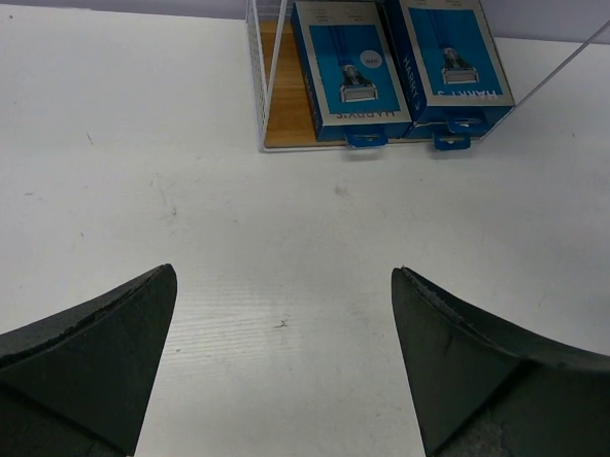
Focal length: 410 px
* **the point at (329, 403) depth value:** 41 centimeters
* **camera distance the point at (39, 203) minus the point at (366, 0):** -11 centimeters
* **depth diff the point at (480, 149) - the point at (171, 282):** 40 centimeters
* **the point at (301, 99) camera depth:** 50 centimeters
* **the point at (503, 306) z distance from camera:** 47 centimeters
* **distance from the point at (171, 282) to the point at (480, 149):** 51 centimeters
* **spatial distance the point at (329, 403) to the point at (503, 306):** 23 centimeters
